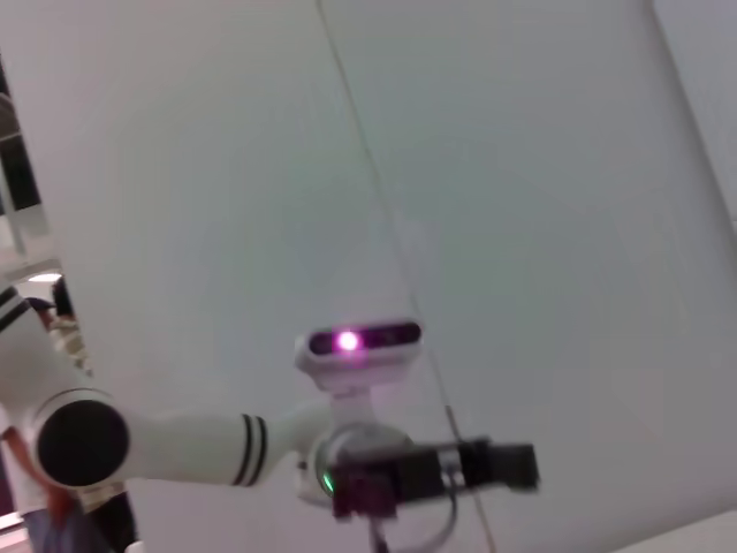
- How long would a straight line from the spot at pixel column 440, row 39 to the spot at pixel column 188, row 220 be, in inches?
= 15.4
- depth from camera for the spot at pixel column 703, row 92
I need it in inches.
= 33.6
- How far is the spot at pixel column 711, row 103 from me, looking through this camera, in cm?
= 84.4
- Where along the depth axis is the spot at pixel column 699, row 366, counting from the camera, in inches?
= 33.6
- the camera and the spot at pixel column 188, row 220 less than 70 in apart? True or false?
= True
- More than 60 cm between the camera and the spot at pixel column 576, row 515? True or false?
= True
